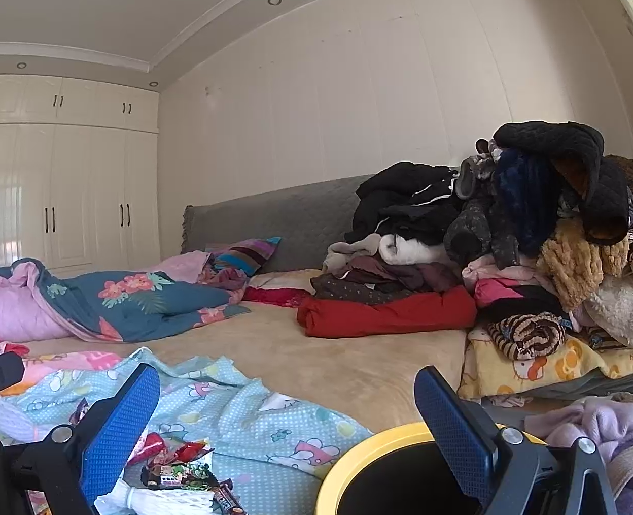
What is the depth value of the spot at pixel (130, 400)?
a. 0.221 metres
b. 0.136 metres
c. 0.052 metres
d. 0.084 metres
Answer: d
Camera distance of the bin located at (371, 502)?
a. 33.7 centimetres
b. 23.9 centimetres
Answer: b
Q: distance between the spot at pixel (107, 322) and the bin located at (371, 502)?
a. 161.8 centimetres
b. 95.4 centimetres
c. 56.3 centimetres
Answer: b
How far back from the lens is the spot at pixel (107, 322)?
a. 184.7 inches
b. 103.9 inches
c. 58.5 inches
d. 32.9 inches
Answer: d
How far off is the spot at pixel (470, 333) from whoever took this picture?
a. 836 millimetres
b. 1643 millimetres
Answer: a
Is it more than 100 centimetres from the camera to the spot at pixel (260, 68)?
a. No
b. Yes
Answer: b
